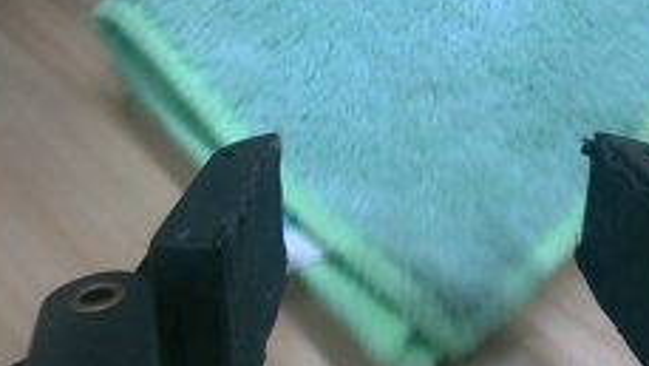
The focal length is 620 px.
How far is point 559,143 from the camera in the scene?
0.395 ft

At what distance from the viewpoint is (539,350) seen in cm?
12.6

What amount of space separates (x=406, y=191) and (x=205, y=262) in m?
0.07

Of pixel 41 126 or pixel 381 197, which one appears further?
pixel 41 126

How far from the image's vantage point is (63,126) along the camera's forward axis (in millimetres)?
181

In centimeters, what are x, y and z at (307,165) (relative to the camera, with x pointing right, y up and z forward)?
(-0.3, 0.4, 12.7)

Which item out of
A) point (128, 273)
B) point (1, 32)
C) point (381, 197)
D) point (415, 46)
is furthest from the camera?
point (1, 32)

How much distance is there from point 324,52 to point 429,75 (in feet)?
0.09

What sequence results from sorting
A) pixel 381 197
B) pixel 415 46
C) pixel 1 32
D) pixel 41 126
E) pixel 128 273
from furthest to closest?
pixel 1 32 > pixel 41 126 > pixel 415 46 > pixel 381 197 > pixel 128 273

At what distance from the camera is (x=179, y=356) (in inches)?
2.84

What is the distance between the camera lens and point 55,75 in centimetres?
19.3

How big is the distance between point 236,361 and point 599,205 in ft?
0.19

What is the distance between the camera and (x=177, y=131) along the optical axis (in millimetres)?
153

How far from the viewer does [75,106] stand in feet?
0.61

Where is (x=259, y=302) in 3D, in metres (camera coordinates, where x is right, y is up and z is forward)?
(-0.008, -0.015, 0.083)

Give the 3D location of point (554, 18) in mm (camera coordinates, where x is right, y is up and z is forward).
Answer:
(58, 41, 148)

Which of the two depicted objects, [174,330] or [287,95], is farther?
[287,95]

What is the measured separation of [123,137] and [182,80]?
0.124 feet

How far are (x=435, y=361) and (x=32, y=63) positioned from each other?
152mm

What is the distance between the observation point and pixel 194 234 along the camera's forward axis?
0.233ft

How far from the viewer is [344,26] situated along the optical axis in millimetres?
157

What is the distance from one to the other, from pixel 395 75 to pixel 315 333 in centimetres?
6.2

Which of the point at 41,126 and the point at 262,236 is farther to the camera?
the point at 41,126
